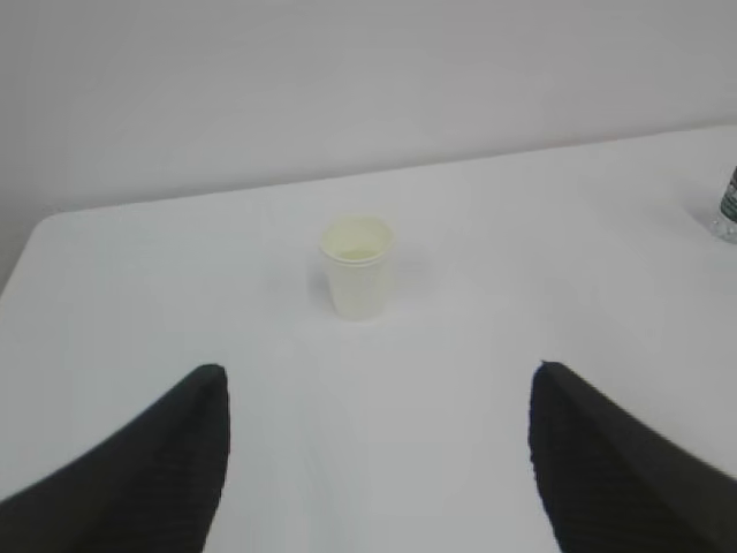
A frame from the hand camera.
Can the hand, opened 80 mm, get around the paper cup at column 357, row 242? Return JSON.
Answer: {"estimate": true}
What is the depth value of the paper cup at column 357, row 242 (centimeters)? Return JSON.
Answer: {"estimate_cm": 54.6}
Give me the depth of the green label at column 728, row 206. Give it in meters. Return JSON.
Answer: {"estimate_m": 0.618}
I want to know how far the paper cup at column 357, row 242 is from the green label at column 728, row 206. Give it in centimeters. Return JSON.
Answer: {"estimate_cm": 40.8}
